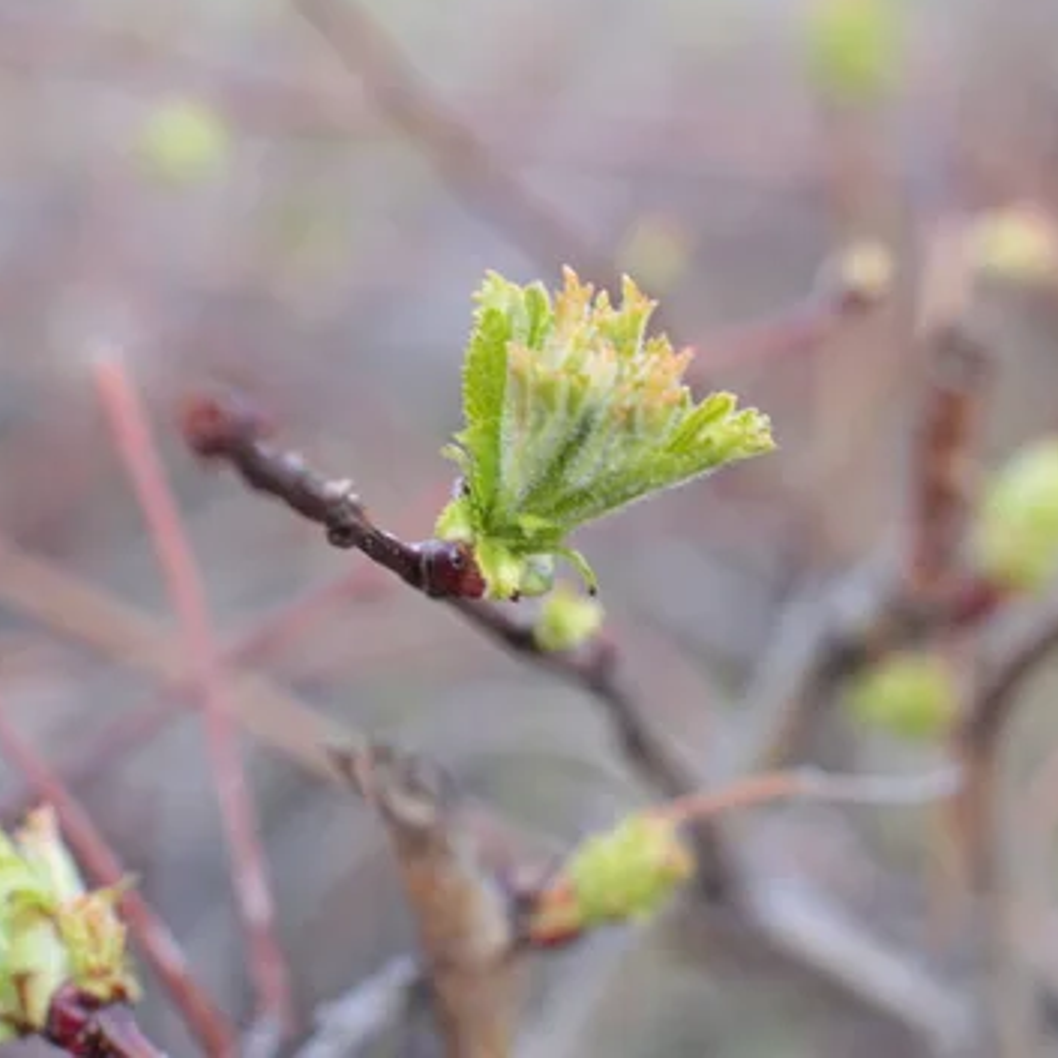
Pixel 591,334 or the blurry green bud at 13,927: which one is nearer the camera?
Pixel 591,334
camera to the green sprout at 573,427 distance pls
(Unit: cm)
15.7 cm
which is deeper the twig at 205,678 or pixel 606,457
The twig at 205,678
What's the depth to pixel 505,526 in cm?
15.9 cm
